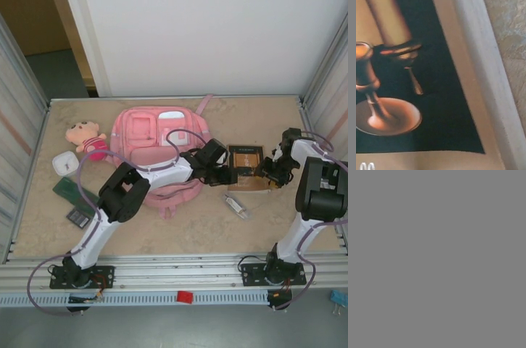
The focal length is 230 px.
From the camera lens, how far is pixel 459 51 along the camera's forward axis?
7.5 centimetres

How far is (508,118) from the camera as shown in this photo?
8.6 cm

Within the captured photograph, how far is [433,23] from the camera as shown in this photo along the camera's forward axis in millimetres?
74

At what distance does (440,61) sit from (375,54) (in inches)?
1.00

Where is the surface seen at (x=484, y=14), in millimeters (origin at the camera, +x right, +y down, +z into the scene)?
(15, -24, 78)

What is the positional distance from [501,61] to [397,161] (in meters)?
0.065

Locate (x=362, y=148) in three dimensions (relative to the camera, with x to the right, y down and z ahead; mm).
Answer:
(-37, 30, 113)

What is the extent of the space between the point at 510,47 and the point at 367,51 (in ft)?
0.173

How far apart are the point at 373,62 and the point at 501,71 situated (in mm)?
48

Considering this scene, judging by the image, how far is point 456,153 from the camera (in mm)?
95

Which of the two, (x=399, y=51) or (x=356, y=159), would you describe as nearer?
(x=399, y=51)

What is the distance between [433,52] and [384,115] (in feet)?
0.117

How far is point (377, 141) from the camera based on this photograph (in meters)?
0.106

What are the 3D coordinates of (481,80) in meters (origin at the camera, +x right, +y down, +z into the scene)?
(0.014, -0.001, 0.077)

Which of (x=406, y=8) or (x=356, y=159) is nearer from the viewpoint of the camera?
(x=406, y=8)

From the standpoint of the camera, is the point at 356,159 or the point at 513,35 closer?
the point at 513,35

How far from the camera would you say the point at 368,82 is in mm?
93

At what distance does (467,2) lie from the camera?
7.4cm

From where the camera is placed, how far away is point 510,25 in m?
0.080

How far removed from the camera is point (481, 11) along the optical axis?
0.254 feet
